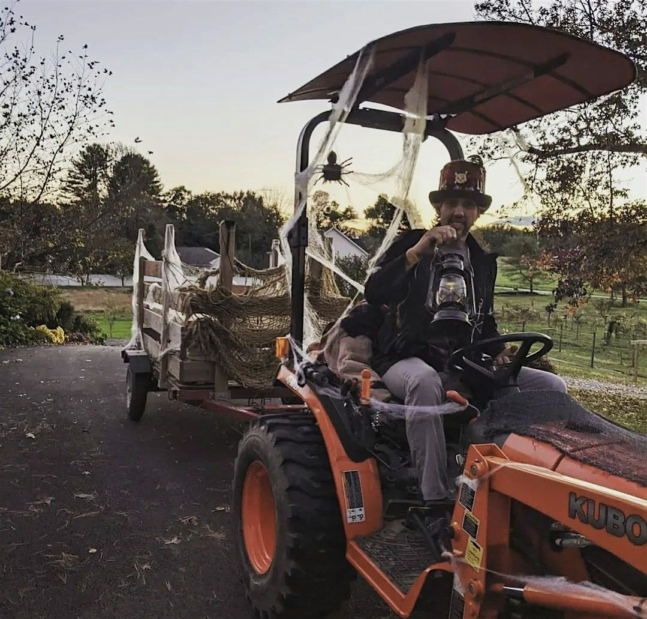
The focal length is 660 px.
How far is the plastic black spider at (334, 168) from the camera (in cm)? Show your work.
Edge pixels: (317, 172), (353, 172)
Real size ≈ 15.2 cm
Size in pixels = 353 − 317 = 36 px
Distance = focal length × real size / size in pixels = 660 × 15.2 / 36 = 278.7 cm
